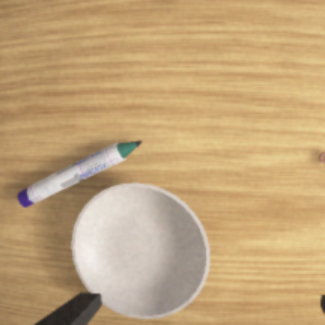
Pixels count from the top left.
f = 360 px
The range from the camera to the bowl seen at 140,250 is 31.5 cm.
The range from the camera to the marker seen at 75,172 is 30.7 cm.
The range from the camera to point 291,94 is 28.5 cm.
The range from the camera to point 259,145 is 29.3 cm.
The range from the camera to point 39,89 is 32.5 cm.
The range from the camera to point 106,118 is 31.5 cm.
